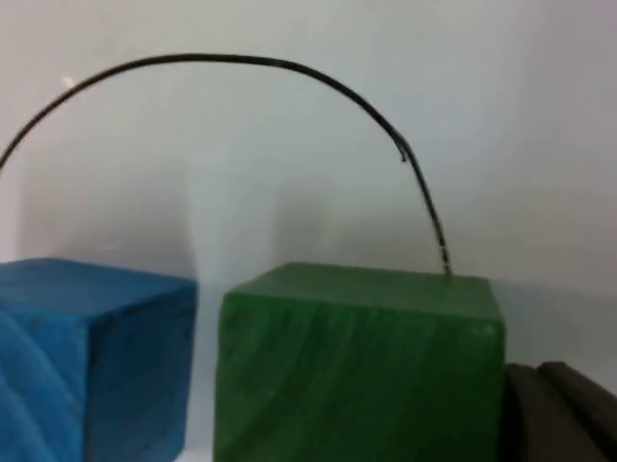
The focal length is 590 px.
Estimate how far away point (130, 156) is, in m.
0.164
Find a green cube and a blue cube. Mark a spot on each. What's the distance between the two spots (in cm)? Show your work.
Green cube: at (357, 366), depth ≈ 10.0 cm
Blue cube: at (92, 357), depth ≈ 11.5 cm
Difference across the image ≈ 5.0 cm
Depth difference = 11.5 − 10.0 = 1.5 cm
Straight-line distance = √(difference across the image² + depth difference²) = √(5.0² + 1.5²) = 5.2 cm
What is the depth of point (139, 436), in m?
0.136
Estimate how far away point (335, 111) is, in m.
0.149
